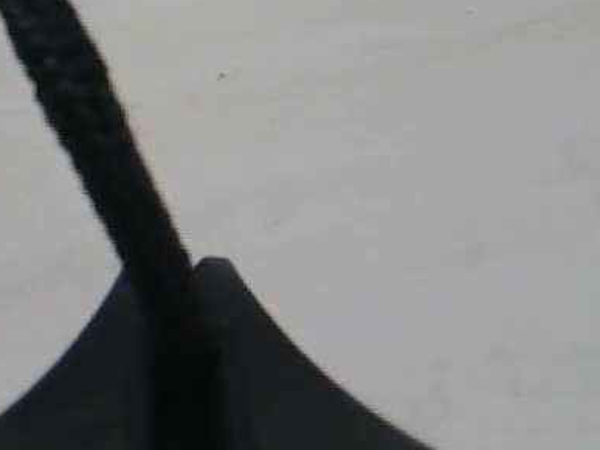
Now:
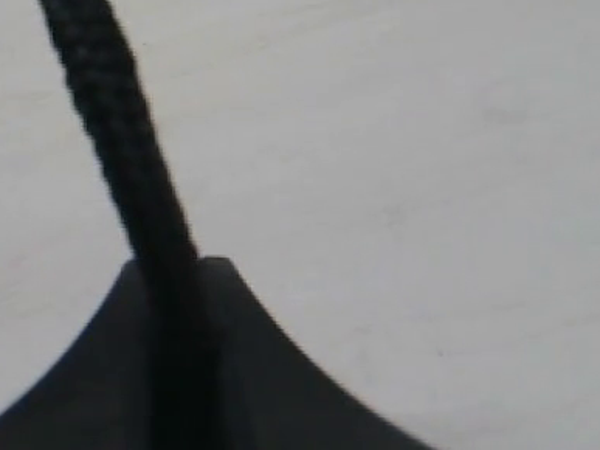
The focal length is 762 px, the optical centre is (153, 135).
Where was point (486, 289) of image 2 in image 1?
[560, 340]
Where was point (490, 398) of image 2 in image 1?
[558, 445]
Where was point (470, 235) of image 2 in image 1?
[548, 286]
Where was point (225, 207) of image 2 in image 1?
[306, 234]
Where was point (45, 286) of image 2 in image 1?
hidden
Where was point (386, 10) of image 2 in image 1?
[476, 57]
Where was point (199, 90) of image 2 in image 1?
[285, 118]
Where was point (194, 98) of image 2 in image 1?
[280, 125]
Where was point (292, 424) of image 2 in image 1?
on the gripper
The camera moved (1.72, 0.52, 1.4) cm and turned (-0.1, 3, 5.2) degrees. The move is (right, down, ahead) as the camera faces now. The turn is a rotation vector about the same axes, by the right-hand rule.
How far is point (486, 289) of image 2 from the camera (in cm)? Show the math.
Match in image 1: (560, 340)
Lens distortion: small
Without the rotation = (560, 340) rotated by (0.1, -3, -5.2) degrees = (526, 298)
Disparity in x = 526 - 486 = 40 px
Pixels from centre = 526 - 153 = 373 px
Depth = (focal length × move right - pixels from centre × move ahead) / disparity = (762 × 1.72 - 373 × 1.4) / 40 = (1310.64 - 522.2) / 40 = 788.44 / 40 = 19.7 cm
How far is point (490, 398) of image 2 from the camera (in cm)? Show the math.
Match in image 1: (558, 445)
Lens distortion: small
Without the rotation = (558, 445) rotated by (0.1, -3, -5.2) degrees = (533, 400)
Disparity in x = 533 - 490 = 43 px
Pixels from centre = 533 - 153 = 380 px
Depth = (focal length × move right - pixels from centre × move ahead) / disparity = (762 × 1.72 - 380 × 1.4) / 43 = (1310.64 - 532) / 43 = 778.64 / 43 = 18.1 cm
